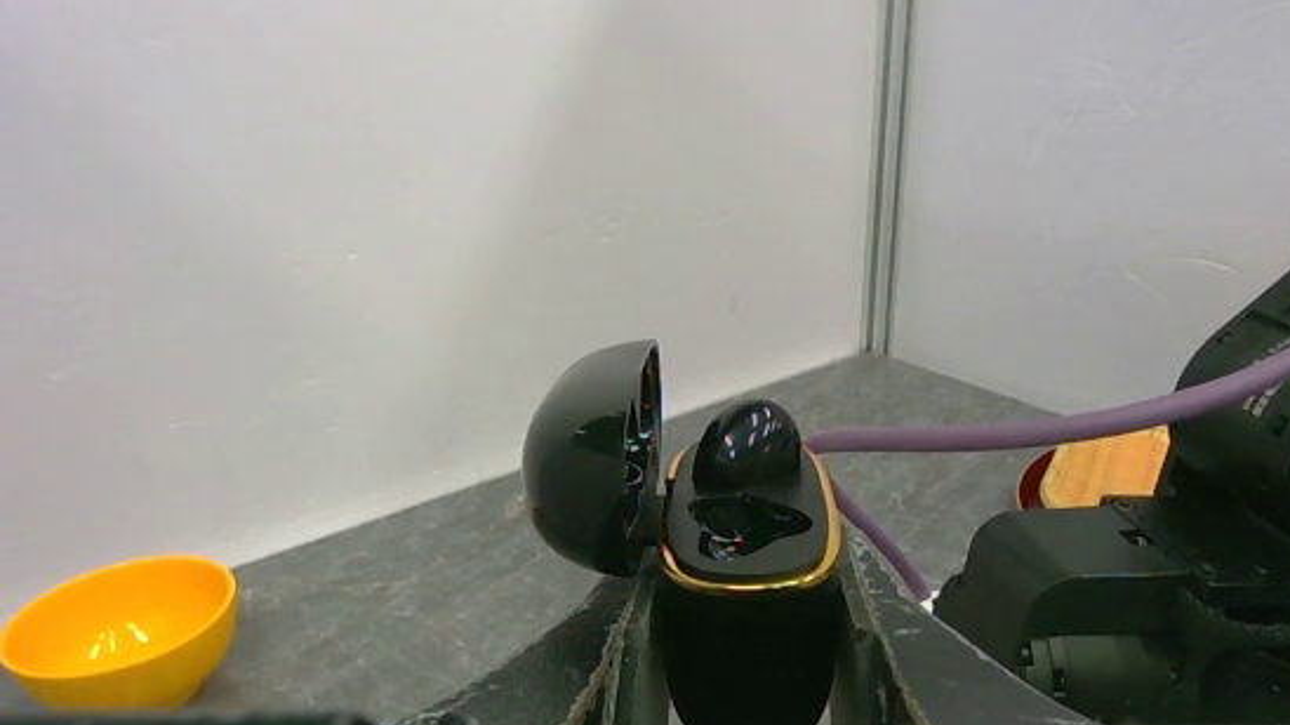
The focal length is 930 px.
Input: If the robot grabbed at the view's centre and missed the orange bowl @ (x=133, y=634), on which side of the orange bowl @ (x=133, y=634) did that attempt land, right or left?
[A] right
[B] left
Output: A
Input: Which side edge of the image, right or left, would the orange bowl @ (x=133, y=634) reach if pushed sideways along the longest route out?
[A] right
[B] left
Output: A
